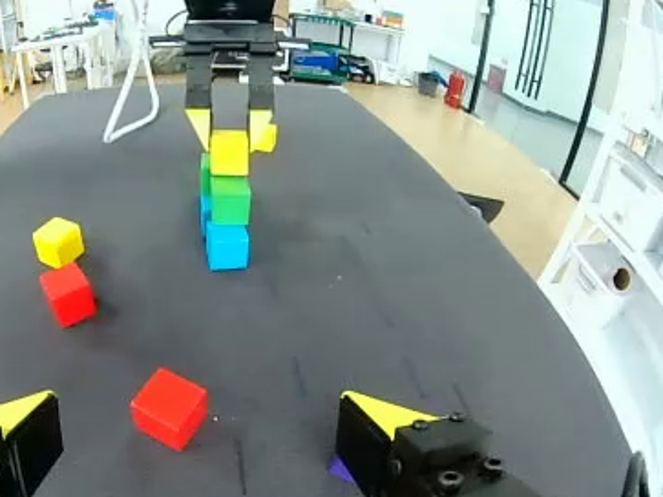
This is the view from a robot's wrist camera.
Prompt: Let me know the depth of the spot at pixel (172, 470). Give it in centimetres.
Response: Looks like 17.0 centimeters.

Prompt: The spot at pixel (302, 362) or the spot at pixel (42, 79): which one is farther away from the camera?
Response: The spot at pixel (42, 79), I'd say.

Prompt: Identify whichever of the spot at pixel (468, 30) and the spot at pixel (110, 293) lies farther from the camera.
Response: The spot at pixel (468, 30) is further away.

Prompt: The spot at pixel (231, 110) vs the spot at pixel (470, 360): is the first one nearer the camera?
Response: no

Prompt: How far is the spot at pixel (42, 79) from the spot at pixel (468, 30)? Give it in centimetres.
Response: Around 508.3 centimeters, point to point.

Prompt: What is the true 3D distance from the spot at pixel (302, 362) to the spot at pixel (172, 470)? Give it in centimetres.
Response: Somewhere around 11.1 centimeters.

